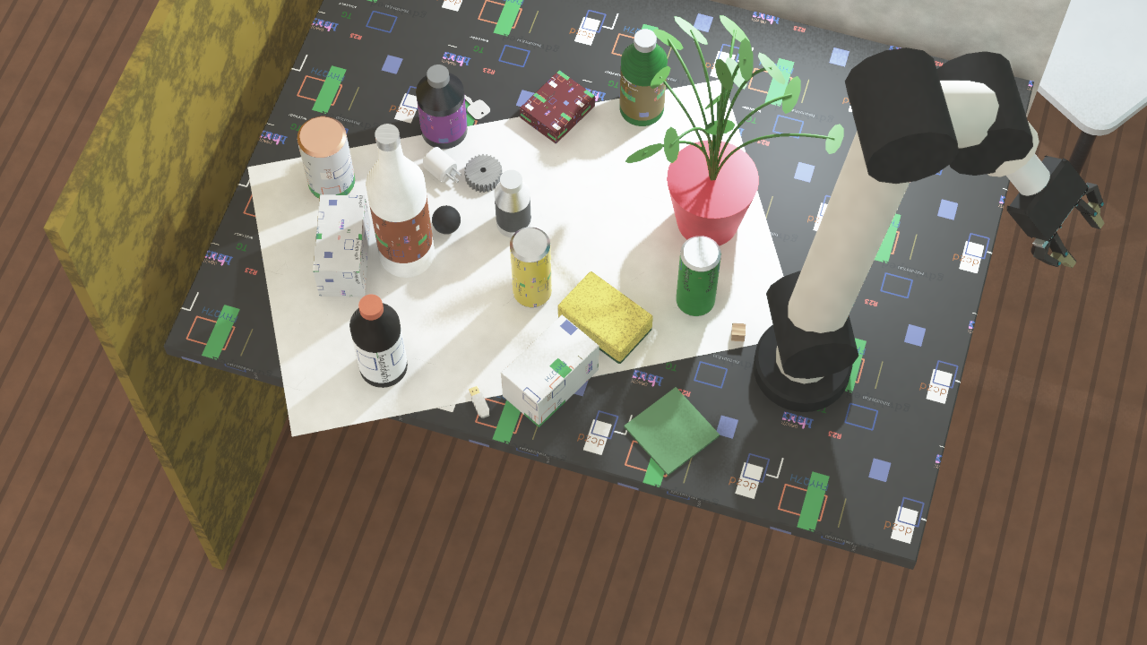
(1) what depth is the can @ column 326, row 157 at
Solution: Approximately 8.4ft.
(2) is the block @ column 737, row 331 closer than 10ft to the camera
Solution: Yes.
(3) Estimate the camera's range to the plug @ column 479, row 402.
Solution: Approximately 8.3ft.
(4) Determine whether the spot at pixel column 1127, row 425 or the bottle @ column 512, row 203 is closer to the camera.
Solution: The bottle @ column 512, row 203.
